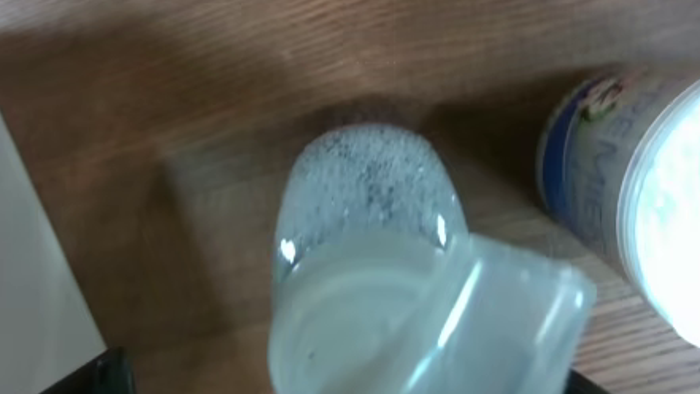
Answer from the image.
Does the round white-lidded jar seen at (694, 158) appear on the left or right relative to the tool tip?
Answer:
The answer is right.
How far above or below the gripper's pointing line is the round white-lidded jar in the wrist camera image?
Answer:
Target offset 2.5 cm up.
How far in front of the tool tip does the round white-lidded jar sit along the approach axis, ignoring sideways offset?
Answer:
About 4.6 cm along the axis.
